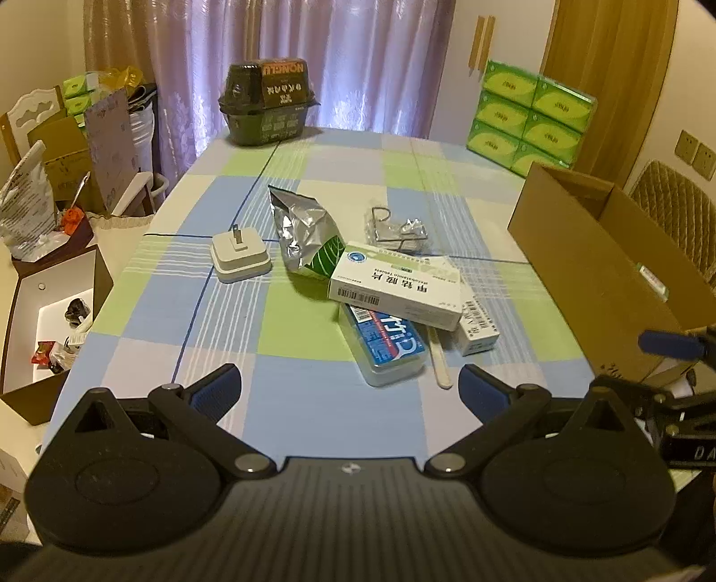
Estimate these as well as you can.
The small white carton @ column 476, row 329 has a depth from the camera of 12 in.
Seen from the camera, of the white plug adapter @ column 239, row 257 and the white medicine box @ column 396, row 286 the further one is the white plug adapter.
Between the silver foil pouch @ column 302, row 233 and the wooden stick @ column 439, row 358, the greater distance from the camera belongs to the silver foil pouch.
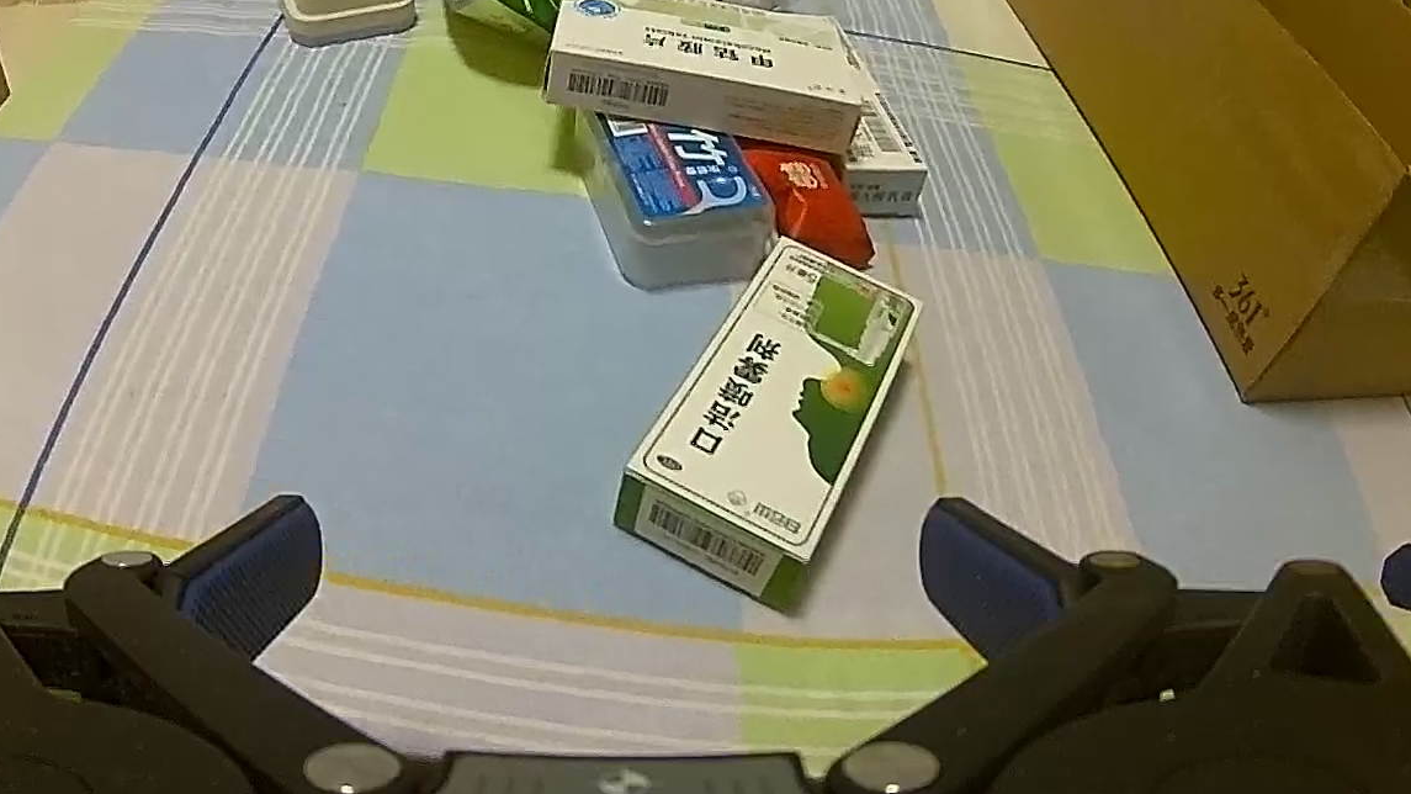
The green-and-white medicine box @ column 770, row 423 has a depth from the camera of 10 in.
